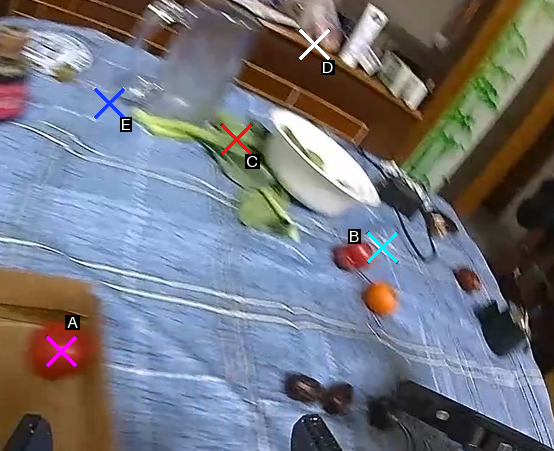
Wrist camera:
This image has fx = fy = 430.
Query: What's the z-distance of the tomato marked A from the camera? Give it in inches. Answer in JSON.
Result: {"result_in": 7.1}
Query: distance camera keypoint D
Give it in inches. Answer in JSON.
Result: {"result_in": 37.2}
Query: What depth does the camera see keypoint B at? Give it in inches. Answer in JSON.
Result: {"result_in": 20.4}
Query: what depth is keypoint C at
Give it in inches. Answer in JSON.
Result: {"result_in": 18.6}
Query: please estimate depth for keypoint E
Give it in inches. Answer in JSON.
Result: {"result_in": 17.0}
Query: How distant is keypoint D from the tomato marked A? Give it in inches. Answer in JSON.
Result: {"result_in": 36.7}
